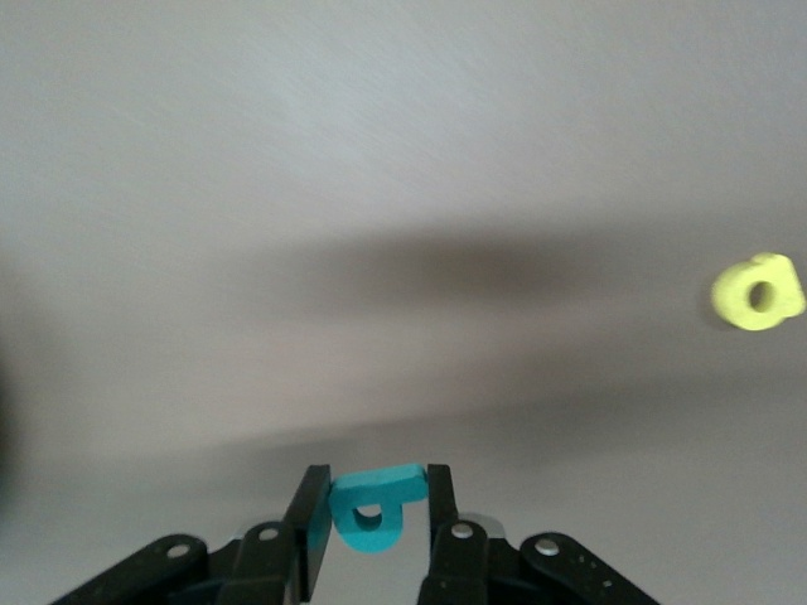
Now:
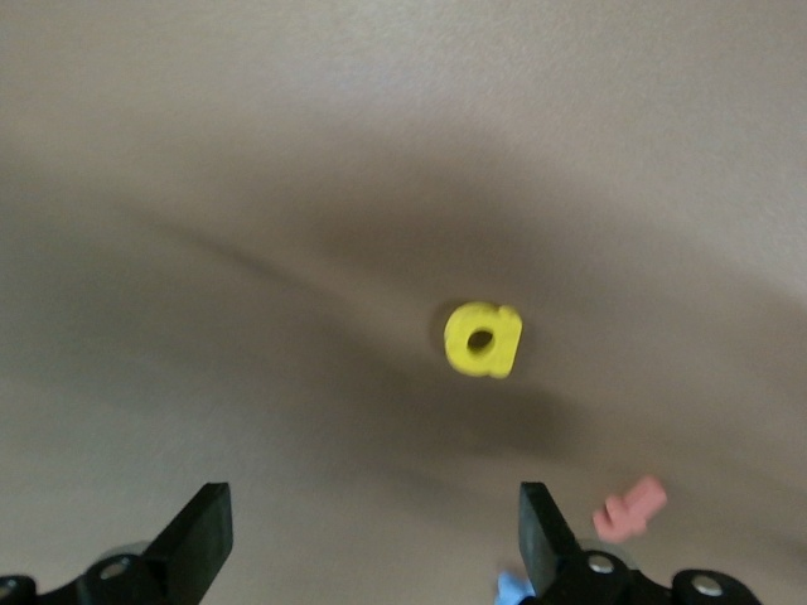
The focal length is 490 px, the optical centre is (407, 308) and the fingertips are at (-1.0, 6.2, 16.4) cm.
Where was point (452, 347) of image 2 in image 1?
[737, 313]
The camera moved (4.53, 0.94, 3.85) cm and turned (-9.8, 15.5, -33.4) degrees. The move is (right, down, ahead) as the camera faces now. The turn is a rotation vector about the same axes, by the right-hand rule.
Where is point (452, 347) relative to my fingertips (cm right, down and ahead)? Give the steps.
Match in image 1: (737, 313)
Lens distortion: small
Corrected for the turn = (737, 313) rotated by (9.8, -15.5, 33.4) degrees = (548, 360)
Parallax in x = 548 - 452 = 96 px
Pixels from centre = 548 - 407 = 141 px
Depth = (focal length · move right - pixels from centre · move ahead) / parallax = (490 · 4.53 - 141 · 3.85) / 96 = (2219.7 - 542.85) / 96 = 1676.85 / 96 = 17.5 cm
Right of the camera = (x - centre x) · depth / focal length = (452 - 407) · 17.5 / 490 = 1.6 cm
Down from the camera = (y - centre y) · depth / focal length = (347 - 308) · 17.5 / 490 = 1.4 cm
From the fingertips = (right, down, depth) - fingertips = (1.6, 1.4, 17.5) - (-1.0, 6.2, 16.4) = (2.6, -4.8, 1.1) cm
If I closed now, would that point be between the fingertips? no
